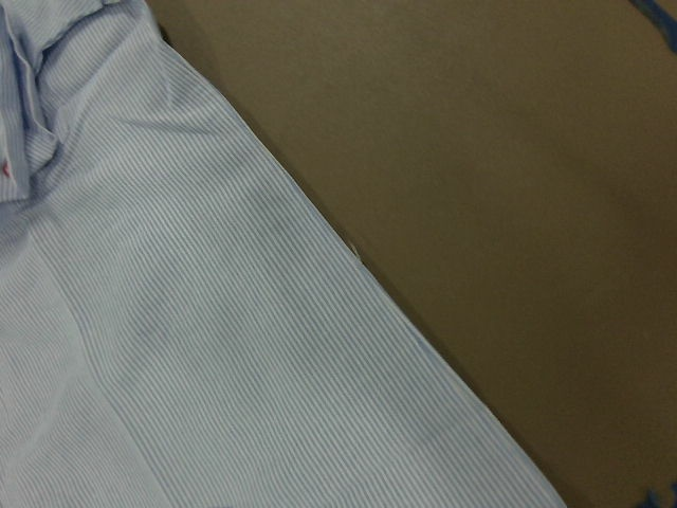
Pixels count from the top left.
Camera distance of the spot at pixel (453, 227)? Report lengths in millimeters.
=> 223 millimeters
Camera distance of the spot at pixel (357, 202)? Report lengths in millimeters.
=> 238 millimeters
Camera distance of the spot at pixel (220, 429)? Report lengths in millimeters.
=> 238 millimeters
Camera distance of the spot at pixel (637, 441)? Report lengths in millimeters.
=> 196 millimeters
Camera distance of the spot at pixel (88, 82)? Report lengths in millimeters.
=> 287 millimeters
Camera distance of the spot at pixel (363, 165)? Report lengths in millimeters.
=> 238 millimeters
